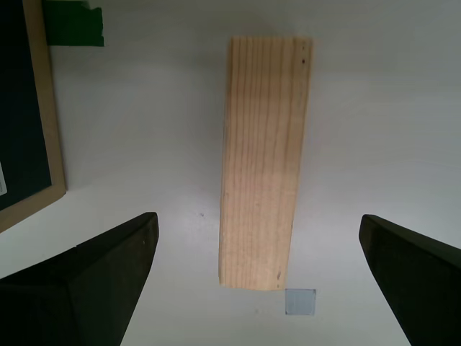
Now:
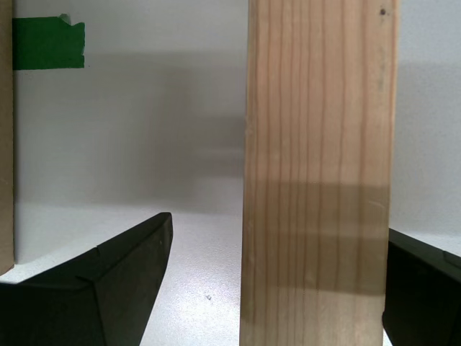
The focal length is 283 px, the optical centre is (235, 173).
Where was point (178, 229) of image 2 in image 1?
[180, 170]
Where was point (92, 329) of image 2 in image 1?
on the gripper
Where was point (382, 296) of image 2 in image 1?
on the gripper
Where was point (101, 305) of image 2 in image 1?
on the gripper
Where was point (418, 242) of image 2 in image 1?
on the gripper
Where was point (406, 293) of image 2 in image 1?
on the gripper
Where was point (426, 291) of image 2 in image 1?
on the gripper
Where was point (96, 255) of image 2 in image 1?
on the gripper
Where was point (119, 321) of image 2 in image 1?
on the gripper
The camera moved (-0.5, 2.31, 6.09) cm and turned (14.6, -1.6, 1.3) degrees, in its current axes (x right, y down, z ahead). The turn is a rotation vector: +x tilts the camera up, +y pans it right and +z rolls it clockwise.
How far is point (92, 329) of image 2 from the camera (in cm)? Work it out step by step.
In image 1: it moves with the camera, so can't triangulate
Depth by eye ≈ 5.9 cm
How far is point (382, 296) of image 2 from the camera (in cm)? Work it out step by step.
In image 1: it moves with the camera, so can't triangulate
Depth by eye ≈ 6.9 cm
